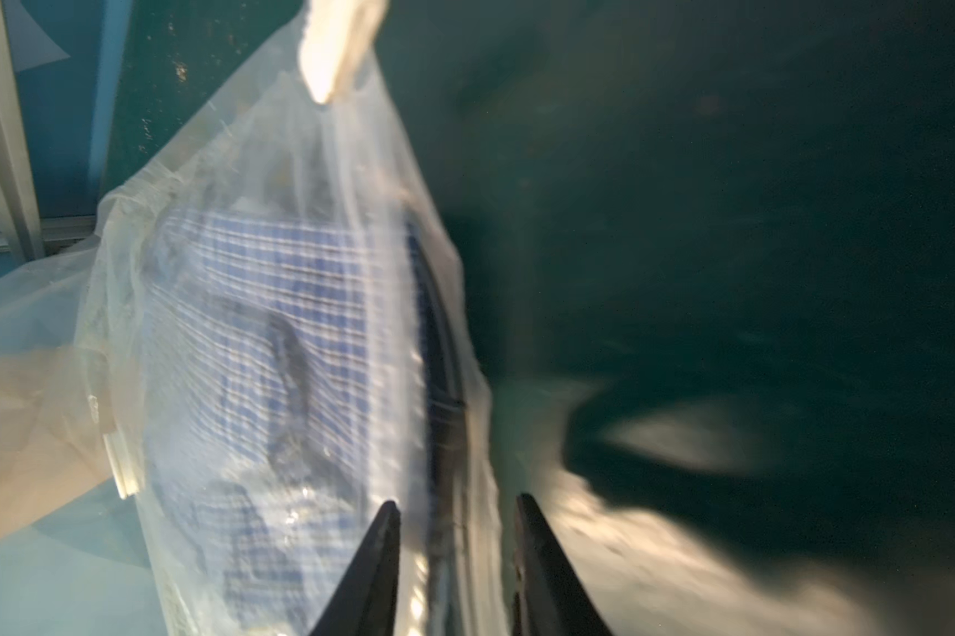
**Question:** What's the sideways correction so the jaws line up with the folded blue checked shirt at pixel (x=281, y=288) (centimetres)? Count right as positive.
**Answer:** -5.5

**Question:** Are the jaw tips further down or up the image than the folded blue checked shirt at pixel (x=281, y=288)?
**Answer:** down

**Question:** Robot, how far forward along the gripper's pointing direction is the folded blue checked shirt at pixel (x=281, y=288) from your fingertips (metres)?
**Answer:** 0.045

